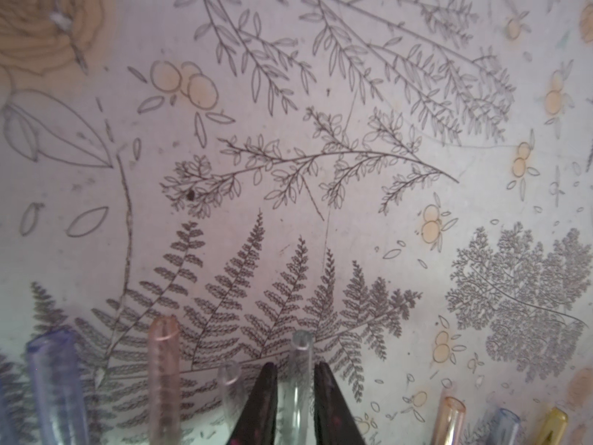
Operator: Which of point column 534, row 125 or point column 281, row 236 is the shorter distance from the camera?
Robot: point column 281, row 236
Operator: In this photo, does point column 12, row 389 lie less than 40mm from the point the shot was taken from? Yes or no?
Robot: no
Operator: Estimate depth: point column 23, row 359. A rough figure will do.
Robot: 71mm
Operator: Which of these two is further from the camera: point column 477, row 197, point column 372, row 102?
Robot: point column 477, row 197
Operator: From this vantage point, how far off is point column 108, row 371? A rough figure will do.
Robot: 78mm
